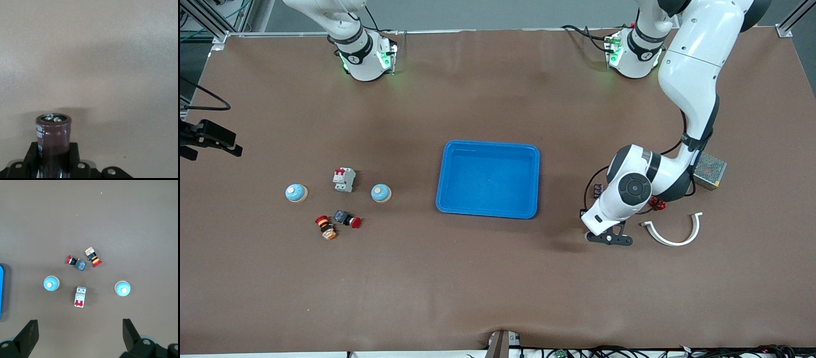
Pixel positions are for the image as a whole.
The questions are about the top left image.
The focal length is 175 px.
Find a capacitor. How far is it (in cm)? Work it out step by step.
Position in the image: (53, 153)
Opposite edges: (38, 154), (69, 154)
Size in pixels = 69 - 38 = 31 px
Physical size ≈ 2.4 cm
Depth = focal length × physical size / size in pixels = 175 × 2.4 / 31 = 13.5 cm
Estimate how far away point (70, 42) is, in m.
0.166
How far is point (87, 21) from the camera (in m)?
0.162
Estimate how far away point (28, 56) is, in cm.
17.0
